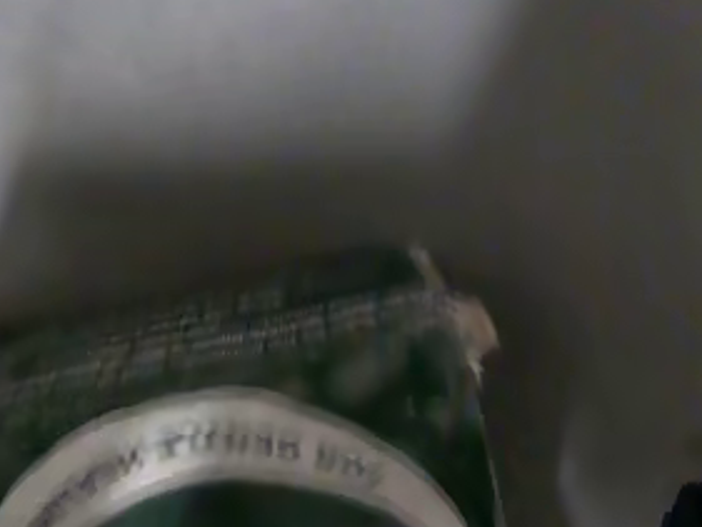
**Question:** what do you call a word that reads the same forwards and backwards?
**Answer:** It's called a palindrome.

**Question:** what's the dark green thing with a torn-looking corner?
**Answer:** It looks like a printed package or box, though it's too blurry to say what's in it.

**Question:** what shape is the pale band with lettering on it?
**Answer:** It's a curved arch, like part of a ring.

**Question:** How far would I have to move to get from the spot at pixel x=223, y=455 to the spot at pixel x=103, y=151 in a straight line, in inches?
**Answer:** 1.6 inches

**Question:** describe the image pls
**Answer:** A blurry, dim close-up of a dark green printed package with a pale lettered arc and a worn corner, against a plain grey background.

